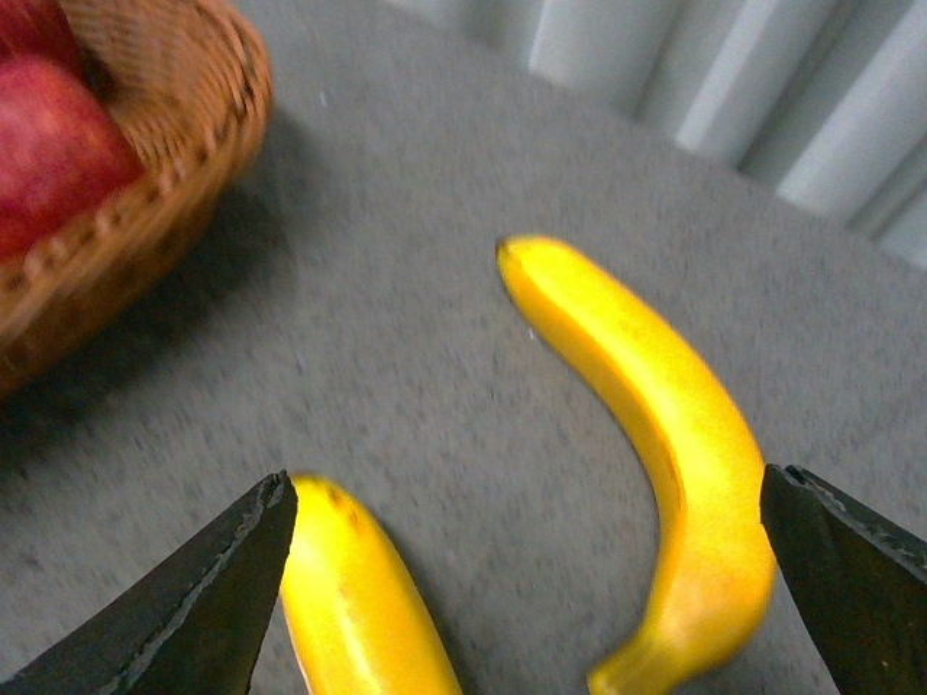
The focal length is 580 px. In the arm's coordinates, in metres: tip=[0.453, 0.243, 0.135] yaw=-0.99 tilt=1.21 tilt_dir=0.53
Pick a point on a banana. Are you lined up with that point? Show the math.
Banana: at (365, 637)
Where the gripper would land if it went straight down: (440, 639)
Error right in the image ≈ -0.024 m
Error up in the image ≈ -0.008 m
Image right, in the arm's axes = (cos(yaw), sin(yaw)) = (cos(-0.99), sin(-0.99)) = (0.549, -0.836)
Image up, in the arm's axes = (-sin(yaw), cos(yaw)) = (0.836, 0.549)
Move = error right * image right + error up * image up = -0.024 * (0.549, -0.836) + (-0.008) * (0.836, 0.549) = (-0.020, 0.016) m
New position = tip + move = (0.453, 0.243) + (-0.020, 0.016) = (0.433, 0.259) m
Length of the move = sqrt((-0.020)^2 + 0.016^2) = 0.026 m
Lined up (within 0.02 m)? 0.026 >= 0.02, so no
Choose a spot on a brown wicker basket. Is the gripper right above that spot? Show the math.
Brown wicker basket: at (178, 65)
Where the gripper would land if it went straight down: (440, 639)
Error right in the image ≈ -0.152 m
Error up in the image ≈ 0.260 m
Image right, in the arm's axes = (cos(yaw), sin(yaw)) = (cos(-0.99), sin(-0.99)) = (0.549, -0.836)
Image up, in the arm's axes = (-sin(yaw), cos(yaw)) = (0.836, 0.549)
Move = error right * image right + error up * image up = -0.152 * (0.549, -0.836) + 0.260 * (0.836, 0.549) = (0.134, 0.270) m
New position = tip + move = (0.453, 0.243) + (0.134, 0.270) = (0.587, 0.513) m
Length of the move = sqrt(0.134^2 + 0.270^2) = 0.301 m
Lined up (within 0.02 m)? 0.301 >= 0.02, so no
